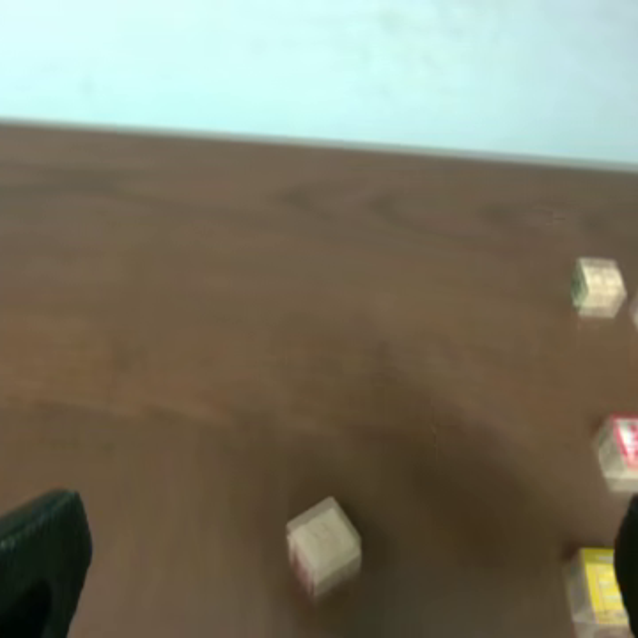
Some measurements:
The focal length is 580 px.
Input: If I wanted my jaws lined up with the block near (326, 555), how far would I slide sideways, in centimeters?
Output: 1 cm left
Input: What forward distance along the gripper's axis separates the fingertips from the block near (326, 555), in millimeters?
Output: Approx. 150 mm
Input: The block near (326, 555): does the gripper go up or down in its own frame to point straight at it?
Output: Down
